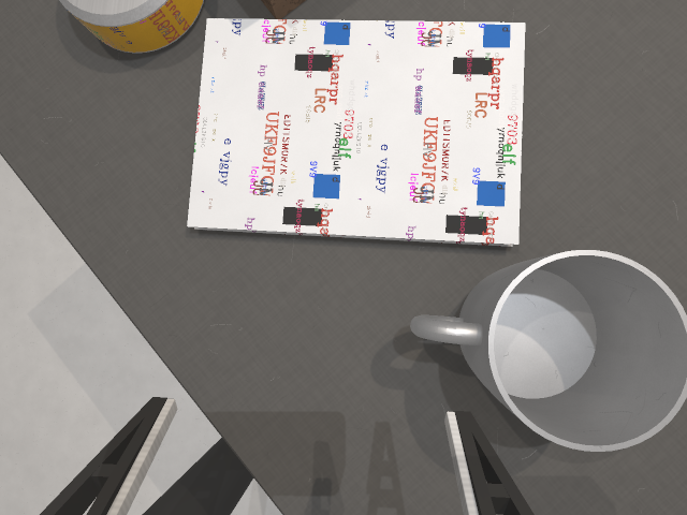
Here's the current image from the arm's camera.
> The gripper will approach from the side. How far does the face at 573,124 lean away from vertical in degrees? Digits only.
90
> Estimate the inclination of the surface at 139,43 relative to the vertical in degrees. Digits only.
0
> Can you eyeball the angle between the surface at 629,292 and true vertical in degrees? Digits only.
1
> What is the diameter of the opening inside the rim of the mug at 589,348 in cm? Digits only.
7.6
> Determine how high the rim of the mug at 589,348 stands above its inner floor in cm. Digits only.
6.3
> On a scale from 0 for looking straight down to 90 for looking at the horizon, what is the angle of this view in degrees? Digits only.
6
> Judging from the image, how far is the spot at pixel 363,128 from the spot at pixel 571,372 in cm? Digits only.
18.1
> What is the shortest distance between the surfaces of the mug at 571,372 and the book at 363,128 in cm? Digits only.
1.1
